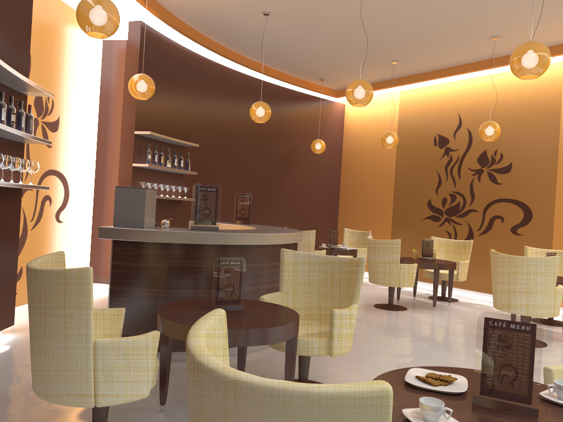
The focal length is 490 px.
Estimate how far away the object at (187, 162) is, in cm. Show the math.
Endpoints: (188, 152), (188, 171)
Real span ~ 29.4 cm
Span in the image = 171 - 152 = 19 px
Distance from the camera = focal length * real span / span in the image = 490 * 29.4 / 19 = 758.2 cm
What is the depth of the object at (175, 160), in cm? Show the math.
Endpoints: (175, 150), (174, 168)
Real span ~ 27.6 cm
Span in the image = sqrt((175 - 174)**2 + (168 - 150)**2) = 18 px
Distance from the camera = focal length * real span / span in the image = 490 * 27.6 / 18 = 751.3 cm
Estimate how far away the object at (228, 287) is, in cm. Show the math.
Endpoints: (230, 257), (227, 310)
Real span ~ 33.5 cm
Span in the image = sqrt((230 - 227)**2 + (310 - 257)**2) = 53 px
Distance from the camera = focal length * real span / span in the image = 490 * 33.5 / 53 = 309.7 cm
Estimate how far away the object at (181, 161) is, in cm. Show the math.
Endpoints: (182, 151), (180, 169)
Real span ~ 28.1 cm
Span in the image = sqrt((182 - 180)**2 + (169 - 151)**2) = 18 px
Distance from the camera = focal length * real span / span in the image = 490 * 28.1 / 18 = 764.9 cm
